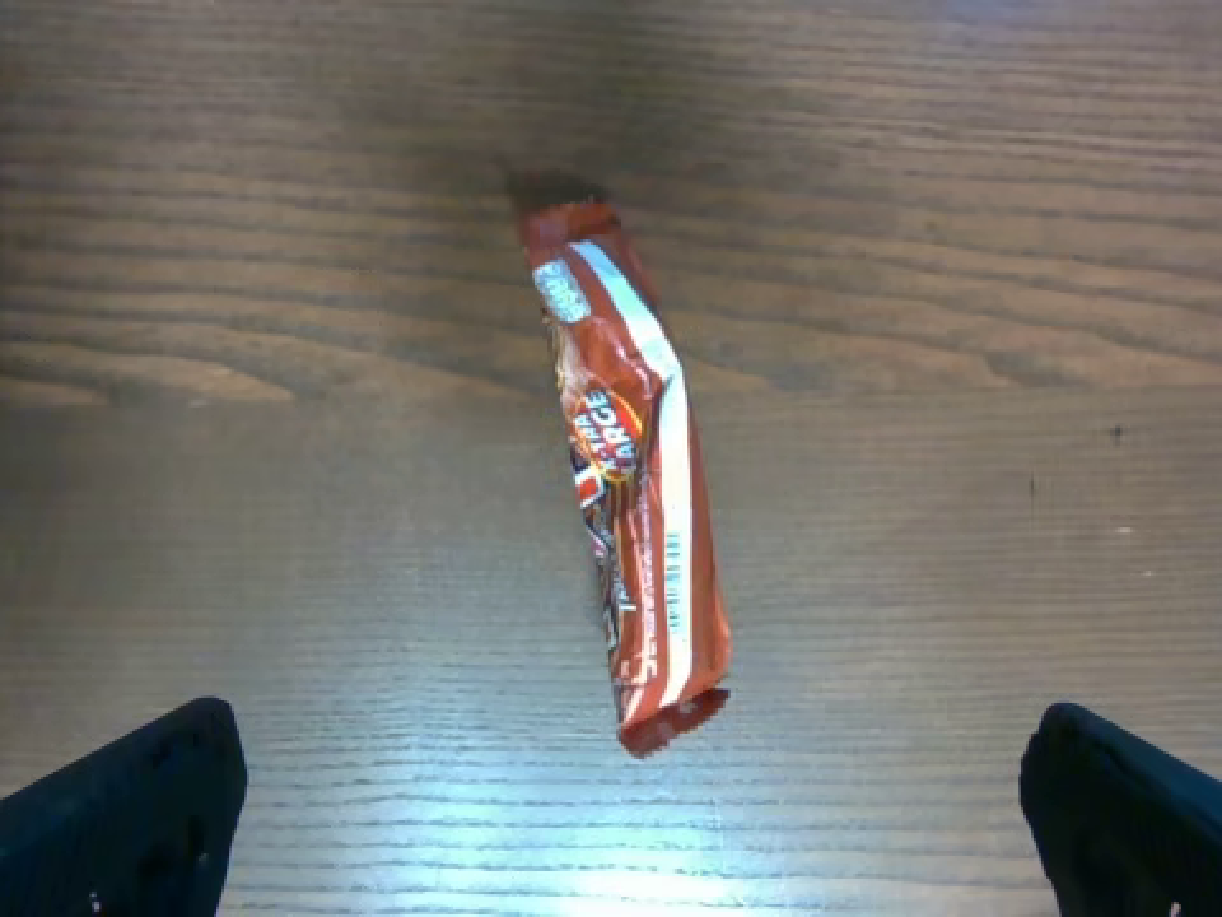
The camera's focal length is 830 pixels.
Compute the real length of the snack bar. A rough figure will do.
18 cm.
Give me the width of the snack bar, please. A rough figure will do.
4 cm.
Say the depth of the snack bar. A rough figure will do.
25 cm.
